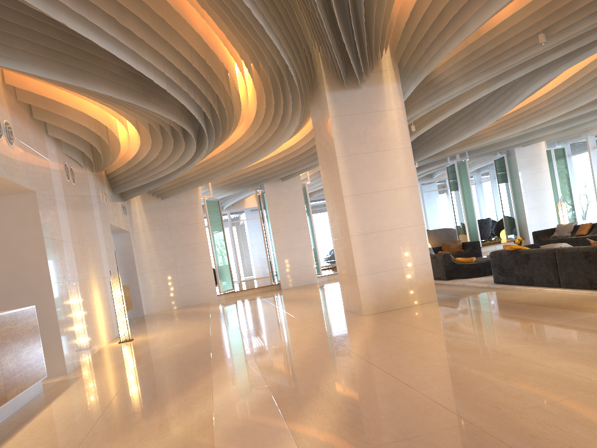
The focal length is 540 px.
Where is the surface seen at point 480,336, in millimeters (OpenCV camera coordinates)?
(1850, 1143, 5394)

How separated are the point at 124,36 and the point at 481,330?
192 inches

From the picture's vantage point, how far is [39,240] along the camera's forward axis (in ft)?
25.2

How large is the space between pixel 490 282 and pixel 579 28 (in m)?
4.39

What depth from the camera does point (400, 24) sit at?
762cm

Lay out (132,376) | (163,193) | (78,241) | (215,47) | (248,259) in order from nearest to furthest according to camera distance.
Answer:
(132,376) < (215,47) < (78,241) < (163,193) < (248,259)

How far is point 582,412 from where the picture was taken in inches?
116

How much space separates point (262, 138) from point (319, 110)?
3436 millimetres

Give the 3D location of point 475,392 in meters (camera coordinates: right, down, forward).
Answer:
(1.22, 1.16, 3.65)

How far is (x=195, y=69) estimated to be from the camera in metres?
7.79

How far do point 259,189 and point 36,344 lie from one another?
1222 centimetres

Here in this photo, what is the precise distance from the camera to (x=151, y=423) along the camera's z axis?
4.32m

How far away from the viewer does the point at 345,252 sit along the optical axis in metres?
8.79

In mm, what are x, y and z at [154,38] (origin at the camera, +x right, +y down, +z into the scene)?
(-1616, -2088, 6267)

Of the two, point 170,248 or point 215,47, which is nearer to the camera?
point 215,47

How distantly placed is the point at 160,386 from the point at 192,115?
5.49 meters

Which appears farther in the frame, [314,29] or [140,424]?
[314,29]

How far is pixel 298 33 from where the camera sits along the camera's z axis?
6934mm

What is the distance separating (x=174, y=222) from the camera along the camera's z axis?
1764cm

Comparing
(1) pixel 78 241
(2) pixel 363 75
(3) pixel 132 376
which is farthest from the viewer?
(1) pixel 78 241

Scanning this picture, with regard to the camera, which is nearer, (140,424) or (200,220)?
(140,424)

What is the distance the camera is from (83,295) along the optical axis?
9.40 metres

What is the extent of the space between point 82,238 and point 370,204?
17.7 feet
